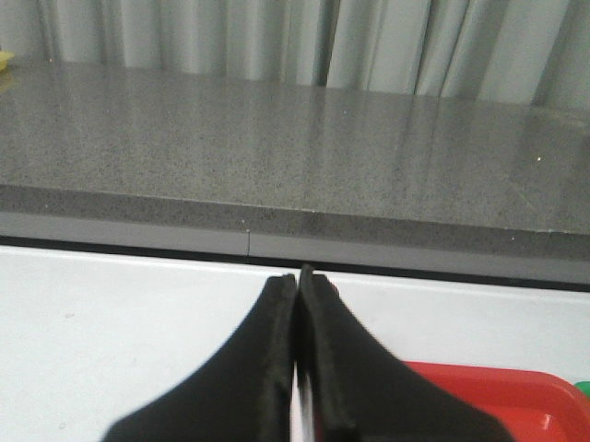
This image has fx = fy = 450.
Report the depth value at the spot at pixel [424, 246]. I need it in m.
0.582 m
Find the distance between the spot at pixel [420, 273] and the camera. I need it in m.
0.618 m
More than 2 m between the camera and the spot at pixel [167, 53]? True or false?
false
